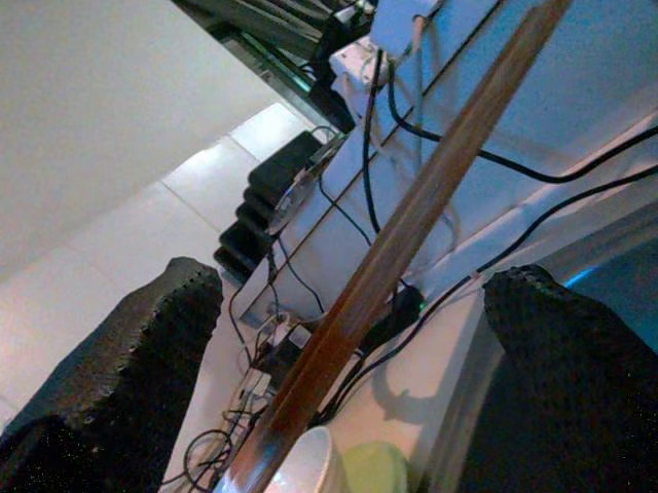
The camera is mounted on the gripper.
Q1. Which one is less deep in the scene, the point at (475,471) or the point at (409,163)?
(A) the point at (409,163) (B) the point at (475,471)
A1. (B)

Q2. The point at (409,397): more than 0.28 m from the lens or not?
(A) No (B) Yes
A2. (B)

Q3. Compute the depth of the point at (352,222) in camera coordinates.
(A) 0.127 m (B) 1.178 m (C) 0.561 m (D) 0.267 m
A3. (C)

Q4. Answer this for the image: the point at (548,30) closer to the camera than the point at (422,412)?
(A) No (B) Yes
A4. (B)

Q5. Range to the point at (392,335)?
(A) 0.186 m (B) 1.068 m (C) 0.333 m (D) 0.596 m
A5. (D)

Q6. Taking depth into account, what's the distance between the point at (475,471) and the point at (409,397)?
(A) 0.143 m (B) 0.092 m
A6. (A)

